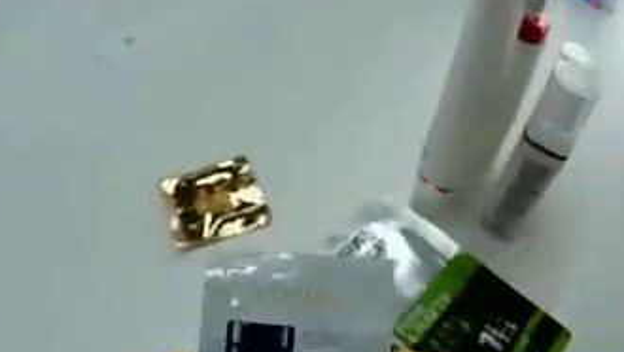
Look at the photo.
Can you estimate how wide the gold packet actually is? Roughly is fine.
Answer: 62 mm.
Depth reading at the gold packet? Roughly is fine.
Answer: 264 mm.
